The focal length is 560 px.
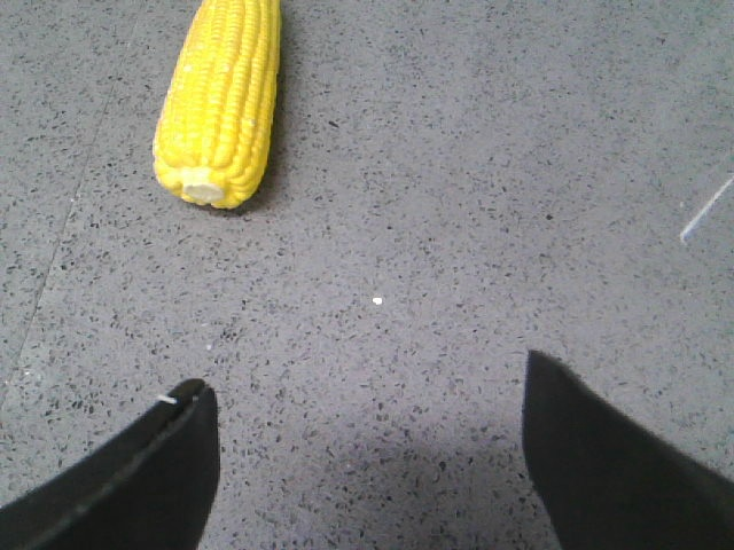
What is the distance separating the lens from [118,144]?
0.972 feet

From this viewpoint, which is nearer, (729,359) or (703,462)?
(703,462)

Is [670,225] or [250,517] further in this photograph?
[670,225]

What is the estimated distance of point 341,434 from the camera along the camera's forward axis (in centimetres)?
22.7

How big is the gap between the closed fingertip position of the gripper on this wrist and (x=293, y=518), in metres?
0.117

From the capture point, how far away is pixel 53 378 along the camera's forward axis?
0.231m

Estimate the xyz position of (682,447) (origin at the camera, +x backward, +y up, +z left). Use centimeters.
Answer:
(-23.3, -7.6, -13.1)

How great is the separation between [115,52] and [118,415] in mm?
217

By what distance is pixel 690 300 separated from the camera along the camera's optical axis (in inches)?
10.60

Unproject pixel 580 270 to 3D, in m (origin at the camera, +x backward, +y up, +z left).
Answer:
(-0.274, -0.004, -0.105)

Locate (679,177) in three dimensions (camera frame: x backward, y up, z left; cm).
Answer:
(-30.9, 4.6, -17.2)

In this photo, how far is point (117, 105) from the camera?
311 millimetres

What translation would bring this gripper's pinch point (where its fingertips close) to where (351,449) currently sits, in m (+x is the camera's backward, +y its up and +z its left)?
(-0.107, -0.042, 0.008)

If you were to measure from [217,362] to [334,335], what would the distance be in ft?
0.167

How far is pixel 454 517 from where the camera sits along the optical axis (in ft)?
0.702

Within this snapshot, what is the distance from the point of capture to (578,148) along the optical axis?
31.6 cm

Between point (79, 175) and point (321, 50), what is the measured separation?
156 millimetres

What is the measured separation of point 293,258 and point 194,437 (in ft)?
0.557

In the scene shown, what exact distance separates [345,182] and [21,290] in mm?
157

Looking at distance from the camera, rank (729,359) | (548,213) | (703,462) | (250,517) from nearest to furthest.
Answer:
1. (250,517)
2. (703,462)
3. (729,359)
4. (548,213)

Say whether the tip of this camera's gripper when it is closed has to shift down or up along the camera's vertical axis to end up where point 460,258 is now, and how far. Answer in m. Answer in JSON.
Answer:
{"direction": "up", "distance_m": 0.034}

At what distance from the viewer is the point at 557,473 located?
10.1 cm

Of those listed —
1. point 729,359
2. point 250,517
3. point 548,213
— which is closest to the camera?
point 250,517

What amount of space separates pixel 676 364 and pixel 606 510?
0.645 ft

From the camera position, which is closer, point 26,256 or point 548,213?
point 26,256

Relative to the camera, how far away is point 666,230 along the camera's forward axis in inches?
11.41

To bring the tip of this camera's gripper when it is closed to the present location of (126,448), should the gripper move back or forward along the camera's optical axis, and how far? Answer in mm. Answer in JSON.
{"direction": "back", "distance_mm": 31}
